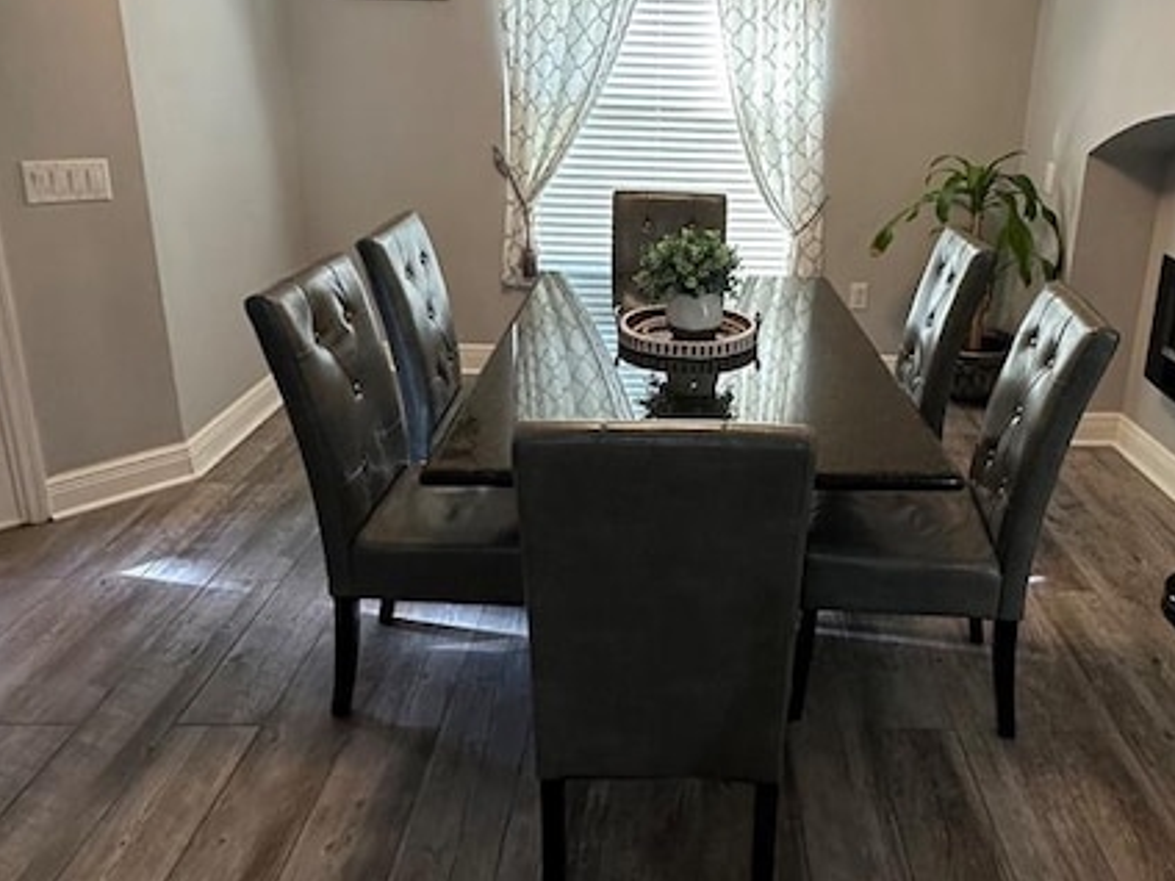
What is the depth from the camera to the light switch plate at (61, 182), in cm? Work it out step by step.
Opposite edges: (22, 184), (111, 179)
Physical size parallel to the image plane ≈ 26.9 cm
Size in pixels = √((111 - 22)² + (184 - 179)²) = 89 px
Focal length ≈ 920 px
Depth = focal length × physical size / size in pixels = 920 × 26.9 / 89 = 278.1 cm
